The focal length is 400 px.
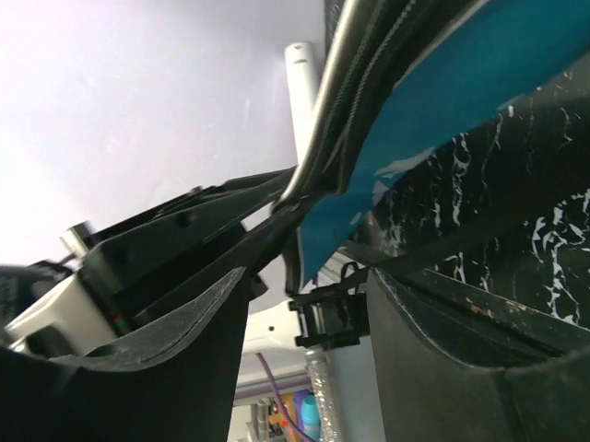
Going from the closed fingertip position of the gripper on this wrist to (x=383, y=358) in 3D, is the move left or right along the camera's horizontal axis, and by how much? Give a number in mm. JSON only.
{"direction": "right", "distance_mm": 20}

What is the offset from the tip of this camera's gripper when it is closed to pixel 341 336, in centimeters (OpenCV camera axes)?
(5.5, 12.6, 35.7)

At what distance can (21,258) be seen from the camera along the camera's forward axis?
0.696m

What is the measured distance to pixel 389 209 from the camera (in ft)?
1.880

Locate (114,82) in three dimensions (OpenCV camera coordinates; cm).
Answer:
(-31.4, -24.2, 70.7)

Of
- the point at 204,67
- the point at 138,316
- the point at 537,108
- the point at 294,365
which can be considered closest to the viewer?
the point at 138,316

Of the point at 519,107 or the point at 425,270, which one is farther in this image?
the point at 425,270

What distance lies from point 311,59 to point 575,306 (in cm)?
60.8

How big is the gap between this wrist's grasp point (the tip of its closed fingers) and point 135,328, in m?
0.088

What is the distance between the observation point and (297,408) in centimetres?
93.1

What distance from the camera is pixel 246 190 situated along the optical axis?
0.201 meters

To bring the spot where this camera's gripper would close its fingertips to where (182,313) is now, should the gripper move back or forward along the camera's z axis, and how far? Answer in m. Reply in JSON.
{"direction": "back", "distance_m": 0.049}

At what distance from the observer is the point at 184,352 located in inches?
2.96

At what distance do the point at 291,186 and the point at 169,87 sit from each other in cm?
63.7

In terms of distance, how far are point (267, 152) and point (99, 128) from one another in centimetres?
30.5

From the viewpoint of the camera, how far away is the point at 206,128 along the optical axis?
76.3cm

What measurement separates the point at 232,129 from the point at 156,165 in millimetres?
158

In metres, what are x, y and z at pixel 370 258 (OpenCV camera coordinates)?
(0.122, 0.060, 0.641)

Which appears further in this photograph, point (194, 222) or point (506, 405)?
point (194, 222)

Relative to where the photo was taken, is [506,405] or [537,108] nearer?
[506,405]

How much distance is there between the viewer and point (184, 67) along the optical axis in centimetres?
73.8

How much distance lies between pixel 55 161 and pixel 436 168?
0.620 m

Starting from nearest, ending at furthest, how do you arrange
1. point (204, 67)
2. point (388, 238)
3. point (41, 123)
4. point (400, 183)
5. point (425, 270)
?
point (425, 270) → point (400, 183) → point (388, 238) → point (41, 123) → point (204, 67)

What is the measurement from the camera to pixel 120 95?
2.335 ft

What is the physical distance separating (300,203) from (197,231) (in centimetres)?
5.2

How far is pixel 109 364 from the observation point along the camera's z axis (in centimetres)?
6.2

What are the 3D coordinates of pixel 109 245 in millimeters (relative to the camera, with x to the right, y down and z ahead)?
(-81, 11, 176)
